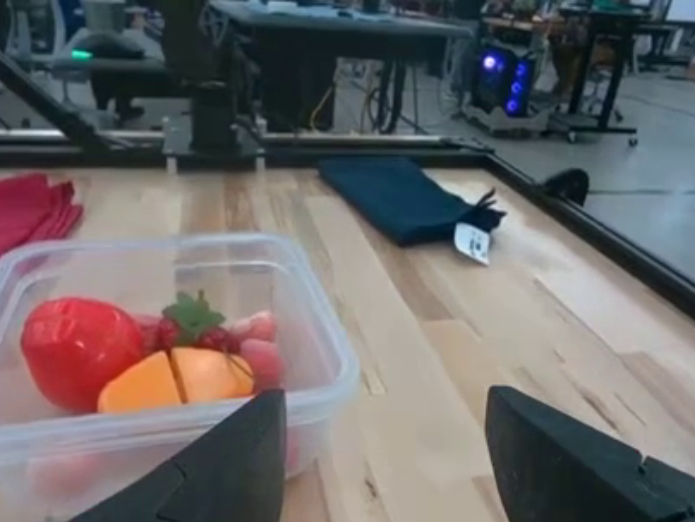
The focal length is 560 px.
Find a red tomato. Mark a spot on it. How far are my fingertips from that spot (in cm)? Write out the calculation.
Where the fingertips would meet: pixel (389, 406), depth ~ 10.9 cm
Red tomato: pixel (83, 335), depth ~ 28.0 cm
Ahead = object depth - fingertip depth = 28.0 - 10.9 = 17.1 cm
Right of the fingertips ~ -13.8 cm
Down from the fingertips ~ -0.6 cm
Total distance = sqrt(ahead**2 + right**2 + down**2) = sqrt(17.1**2 + (-13.8)**2 + (-0.6)**2) = 22.0 cm
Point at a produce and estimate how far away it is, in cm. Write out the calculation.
Position in the image: (139, 388)
Edges: (103, 388), (175, 377)
Apparent size = sqrt((175 - 103)**2 + (388 - 377)**2) = 73 px
True size ~ 3.5 cm
Distance = focal length * true size / apparent size = 560 * 3.5 / 73 = 26.8 cm
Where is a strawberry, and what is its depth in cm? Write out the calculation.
Position in the image: (254, 327)
Edges: (230, 326), (277, 326)
Apparent size = 277 - 230 = 47 px
True size ~ 2.8 cm
Distance = focal length * true size / apparent size = 560 * 2.8 / 47 = 33.4 cm
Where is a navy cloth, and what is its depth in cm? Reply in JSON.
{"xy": [385, 186], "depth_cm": 62.5}
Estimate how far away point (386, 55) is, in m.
1.142
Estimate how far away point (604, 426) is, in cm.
32.5
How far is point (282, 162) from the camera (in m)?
0.710
